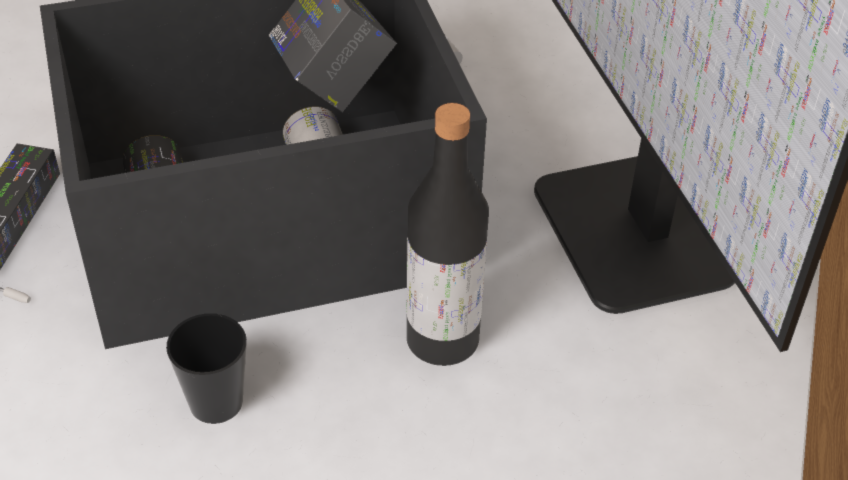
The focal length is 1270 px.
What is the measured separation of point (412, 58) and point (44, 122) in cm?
47.1

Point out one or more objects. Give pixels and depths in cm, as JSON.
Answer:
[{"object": "monitor", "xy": [722, 146], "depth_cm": 116.5}, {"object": "plug", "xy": [15, 295], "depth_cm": 133.4}]

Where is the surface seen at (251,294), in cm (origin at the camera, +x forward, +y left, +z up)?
(130.2, 17.7, -5.6)

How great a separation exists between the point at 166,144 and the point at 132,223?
10.00 inches

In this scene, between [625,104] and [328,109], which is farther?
[328,109]

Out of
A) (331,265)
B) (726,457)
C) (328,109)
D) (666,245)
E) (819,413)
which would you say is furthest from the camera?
(819,413)

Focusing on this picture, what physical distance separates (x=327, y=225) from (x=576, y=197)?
333mm

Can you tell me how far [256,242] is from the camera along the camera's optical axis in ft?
4.11

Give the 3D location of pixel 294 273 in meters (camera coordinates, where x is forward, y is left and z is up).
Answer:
(1.298, 0.133, -0.034)

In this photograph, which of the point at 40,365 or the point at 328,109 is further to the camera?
the point at 328,109

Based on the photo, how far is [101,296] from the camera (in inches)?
48.91

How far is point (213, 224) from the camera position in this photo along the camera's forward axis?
3.995 ft

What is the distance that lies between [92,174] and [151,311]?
0.27 metres

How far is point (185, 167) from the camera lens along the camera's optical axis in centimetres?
116.7

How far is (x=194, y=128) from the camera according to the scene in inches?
58.93

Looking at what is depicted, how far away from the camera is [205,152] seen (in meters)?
1.51

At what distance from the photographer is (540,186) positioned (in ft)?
4.81

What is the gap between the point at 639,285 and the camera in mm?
1359
